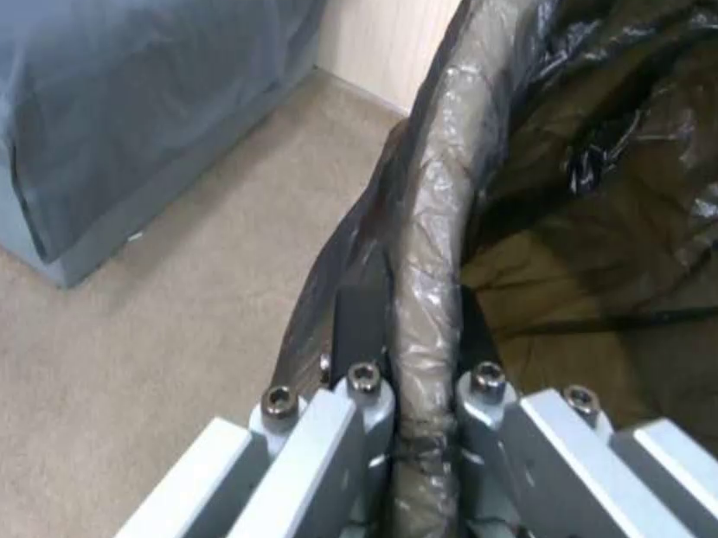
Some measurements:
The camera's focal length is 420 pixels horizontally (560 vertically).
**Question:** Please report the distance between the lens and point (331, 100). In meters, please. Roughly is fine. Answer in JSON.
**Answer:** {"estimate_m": 1.07}

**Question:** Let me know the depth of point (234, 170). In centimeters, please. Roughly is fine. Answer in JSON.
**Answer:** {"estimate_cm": 83}

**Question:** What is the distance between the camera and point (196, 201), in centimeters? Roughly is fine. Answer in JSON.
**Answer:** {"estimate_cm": 76}

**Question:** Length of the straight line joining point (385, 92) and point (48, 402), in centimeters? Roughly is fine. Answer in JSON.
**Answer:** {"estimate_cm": 88}

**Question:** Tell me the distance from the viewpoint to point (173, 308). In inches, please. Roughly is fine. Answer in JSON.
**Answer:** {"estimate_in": 25}

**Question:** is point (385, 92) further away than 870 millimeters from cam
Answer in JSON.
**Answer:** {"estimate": true}

